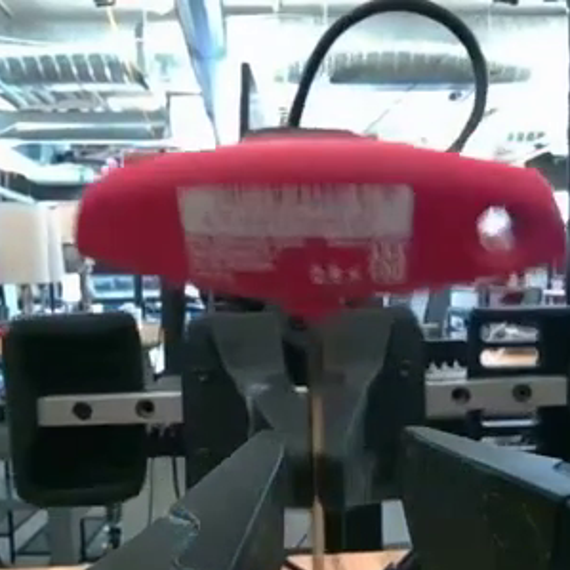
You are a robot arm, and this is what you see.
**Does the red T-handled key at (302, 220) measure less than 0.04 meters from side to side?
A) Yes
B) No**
A)

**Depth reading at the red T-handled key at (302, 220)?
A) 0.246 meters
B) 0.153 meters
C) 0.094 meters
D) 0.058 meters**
C)

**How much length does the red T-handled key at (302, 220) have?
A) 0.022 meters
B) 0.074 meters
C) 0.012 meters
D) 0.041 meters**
B)

